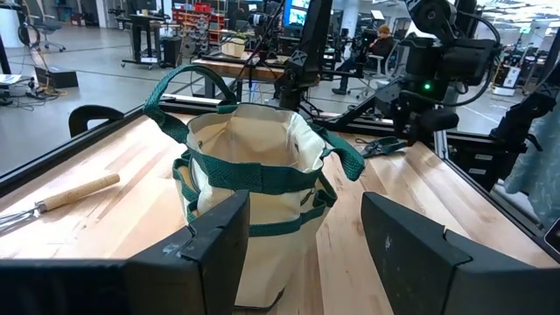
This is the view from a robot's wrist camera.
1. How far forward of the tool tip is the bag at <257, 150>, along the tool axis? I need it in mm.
265
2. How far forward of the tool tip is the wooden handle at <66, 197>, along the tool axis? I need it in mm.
230
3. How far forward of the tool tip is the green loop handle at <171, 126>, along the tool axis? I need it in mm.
123
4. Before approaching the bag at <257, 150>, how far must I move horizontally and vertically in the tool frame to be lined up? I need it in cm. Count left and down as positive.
4.4, 6.2
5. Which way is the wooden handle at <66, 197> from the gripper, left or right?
left
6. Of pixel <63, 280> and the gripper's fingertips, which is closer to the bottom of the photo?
pixel <63, 280>
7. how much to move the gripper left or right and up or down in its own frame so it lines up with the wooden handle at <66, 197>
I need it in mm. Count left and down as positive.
292, 115
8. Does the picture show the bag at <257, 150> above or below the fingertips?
above
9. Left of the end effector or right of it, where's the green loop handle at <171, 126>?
left
